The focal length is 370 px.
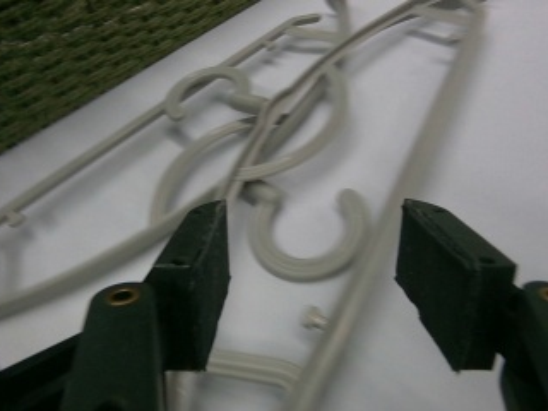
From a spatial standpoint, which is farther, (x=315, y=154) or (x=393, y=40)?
(x=393, y=40)

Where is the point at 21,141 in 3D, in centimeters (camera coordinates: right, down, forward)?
(-21.1, -5.4, 31.3)

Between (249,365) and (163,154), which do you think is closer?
(249,365)

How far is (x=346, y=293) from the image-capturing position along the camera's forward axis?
0.177 meters

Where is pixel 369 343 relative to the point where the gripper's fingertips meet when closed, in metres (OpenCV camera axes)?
(0.030, 0.053, 0.048)

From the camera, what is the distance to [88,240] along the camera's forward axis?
23.0cm

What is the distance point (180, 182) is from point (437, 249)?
0.635ft

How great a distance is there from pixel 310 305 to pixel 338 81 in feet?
0.572

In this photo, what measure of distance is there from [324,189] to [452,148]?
82 mm

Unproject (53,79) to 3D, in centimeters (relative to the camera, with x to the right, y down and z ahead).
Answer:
(-17.9, -10.3, 30.5)

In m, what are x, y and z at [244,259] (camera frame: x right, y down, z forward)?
(-0.016, 0.029, 0.200)

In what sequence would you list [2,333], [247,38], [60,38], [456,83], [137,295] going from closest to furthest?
[137,295], [2,333], [456,83], [60,38], [247,38]

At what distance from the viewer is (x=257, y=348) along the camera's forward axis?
16.9 centimetres

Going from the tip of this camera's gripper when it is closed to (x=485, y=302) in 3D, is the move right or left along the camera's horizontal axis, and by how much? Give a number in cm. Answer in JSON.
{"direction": "right", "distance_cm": 2.9}

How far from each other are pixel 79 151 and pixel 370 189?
22.2 cm

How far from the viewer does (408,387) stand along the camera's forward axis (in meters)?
0.147

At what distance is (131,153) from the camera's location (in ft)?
0.906

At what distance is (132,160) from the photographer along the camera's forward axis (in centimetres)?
27.1

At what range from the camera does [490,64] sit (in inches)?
10.38

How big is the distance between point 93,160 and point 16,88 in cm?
9.2

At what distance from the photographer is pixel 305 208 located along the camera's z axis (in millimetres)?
214

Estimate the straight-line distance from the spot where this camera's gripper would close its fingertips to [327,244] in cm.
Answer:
8.7

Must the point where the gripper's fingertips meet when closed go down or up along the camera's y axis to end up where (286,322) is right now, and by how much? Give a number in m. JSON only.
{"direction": "down", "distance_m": 0.048}

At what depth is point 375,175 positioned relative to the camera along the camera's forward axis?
0.717 feet

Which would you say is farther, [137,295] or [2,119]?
[2,119]

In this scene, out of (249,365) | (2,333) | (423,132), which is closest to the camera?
(249,365)

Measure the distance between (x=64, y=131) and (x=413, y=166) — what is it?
10.91 inches
